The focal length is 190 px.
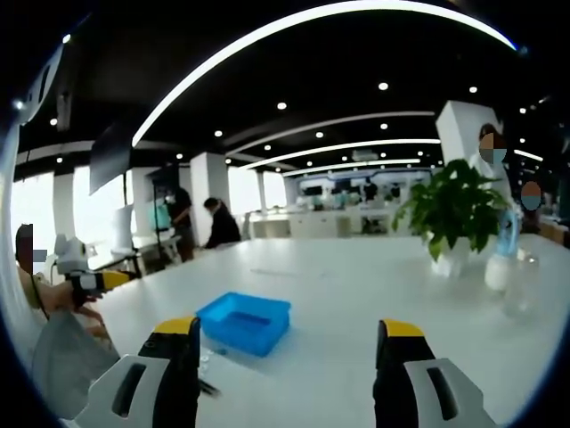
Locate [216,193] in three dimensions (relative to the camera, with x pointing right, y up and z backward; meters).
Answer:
(-1.667, 0.825, -4.175)

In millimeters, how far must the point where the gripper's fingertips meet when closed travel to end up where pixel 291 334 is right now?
249

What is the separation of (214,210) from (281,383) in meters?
2.134

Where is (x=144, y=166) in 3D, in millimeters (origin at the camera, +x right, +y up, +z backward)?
(-3493, 1511, -3454)

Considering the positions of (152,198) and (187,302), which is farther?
(152,198)

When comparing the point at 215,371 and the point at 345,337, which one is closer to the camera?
the point at 215,371

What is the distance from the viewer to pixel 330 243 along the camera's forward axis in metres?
1.024

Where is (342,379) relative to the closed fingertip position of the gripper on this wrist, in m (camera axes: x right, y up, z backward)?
(0.075, -0.156, -0.073)

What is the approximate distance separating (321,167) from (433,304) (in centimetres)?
491.6

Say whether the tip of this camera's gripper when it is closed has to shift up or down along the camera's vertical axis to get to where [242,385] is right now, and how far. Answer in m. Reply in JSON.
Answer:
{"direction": "down", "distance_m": 0.170}

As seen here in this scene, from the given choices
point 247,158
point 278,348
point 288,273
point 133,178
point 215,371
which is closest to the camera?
point 215,371

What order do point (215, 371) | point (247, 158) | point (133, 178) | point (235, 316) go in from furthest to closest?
1. point (247, 158)
2. point (133, 178)
3. point (235, 316)
4. point (215, 371)

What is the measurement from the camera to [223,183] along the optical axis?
14.246 ft

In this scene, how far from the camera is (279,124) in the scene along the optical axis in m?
3.537

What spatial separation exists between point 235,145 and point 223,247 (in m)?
3.265

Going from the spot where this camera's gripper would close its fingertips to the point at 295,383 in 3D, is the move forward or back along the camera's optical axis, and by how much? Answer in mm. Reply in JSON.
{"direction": "forward", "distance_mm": 78}

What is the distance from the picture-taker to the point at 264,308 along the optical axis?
0.381 metres

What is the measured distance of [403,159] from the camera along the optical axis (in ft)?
13.455

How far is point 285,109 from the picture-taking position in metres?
2.975

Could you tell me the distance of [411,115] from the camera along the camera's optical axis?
2.707 m

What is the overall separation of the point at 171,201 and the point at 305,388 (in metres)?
2.708

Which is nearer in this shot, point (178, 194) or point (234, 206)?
point (178, 194)

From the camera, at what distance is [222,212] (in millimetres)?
2141

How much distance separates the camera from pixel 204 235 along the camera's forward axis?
13.774 feet

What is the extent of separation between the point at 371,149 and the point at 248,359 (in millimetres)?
5380

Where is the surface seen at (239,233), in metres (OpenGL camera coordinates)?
(-0.595, -0.063, -2.262)

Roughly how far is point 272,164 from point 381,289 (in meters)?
4.983
